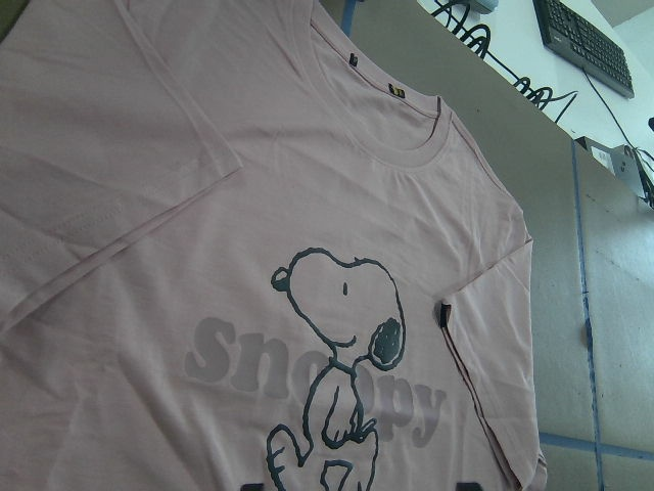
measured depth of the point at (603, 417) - 20.9 inches
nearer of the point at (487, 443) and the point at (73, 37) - the point at (73, 37)
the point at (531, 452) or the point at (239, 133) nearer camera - the point at (239, 133)
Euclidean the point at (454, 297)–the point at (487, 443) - 4.8 inches
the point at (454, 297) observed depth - 15.9 inches
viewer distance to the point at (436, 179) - 17.1 inches
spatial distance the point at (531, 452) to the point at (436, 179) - 9.9 inches
